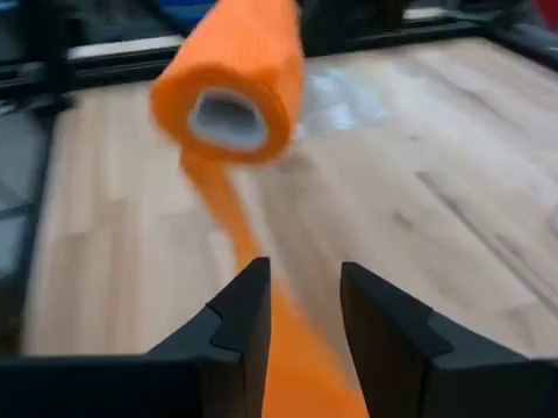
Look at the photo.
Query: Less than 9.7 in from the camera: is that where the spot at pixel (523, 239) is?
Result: no
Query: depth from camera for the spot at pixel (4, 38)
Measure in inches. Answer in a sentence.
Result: The spot at pixel (4, 38) appears at a camera distance of 76.4 in.
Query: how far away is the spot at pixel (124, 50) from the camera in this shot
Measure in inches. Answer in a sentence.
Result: From the lens, the spot at pixel (124, 50) is about 24.7 in away.
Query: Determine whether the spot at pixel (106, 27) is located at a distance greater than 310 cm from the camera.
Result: no
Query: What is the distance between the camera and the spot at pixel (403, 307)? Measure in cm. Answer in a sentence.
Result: The distance between the lens and the spot at pixel (403, 307) is 7.6 cm.
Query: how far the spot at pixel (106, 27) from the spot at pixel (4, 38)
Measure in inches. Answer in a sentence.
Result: The vector from the spot at pixel (106, 27) to the spot at pixel (4, 38) has a length of 21.1 in.
